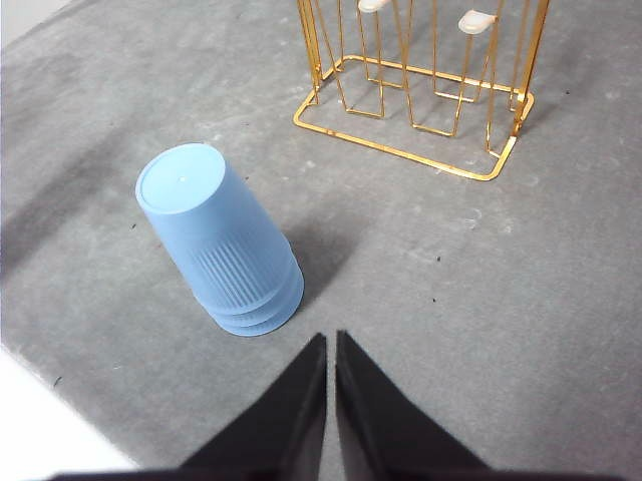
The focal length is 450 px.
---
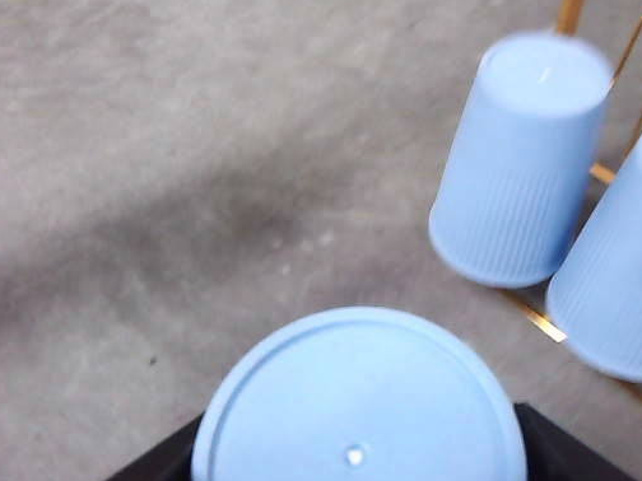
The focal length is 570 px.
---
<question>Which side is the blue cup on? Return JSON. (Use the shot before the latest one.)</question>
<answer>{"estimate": "left"}</answer>
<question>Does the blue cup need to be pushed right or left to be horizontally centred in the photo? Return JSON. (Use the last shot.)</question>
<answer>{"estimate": "left"}</answer>
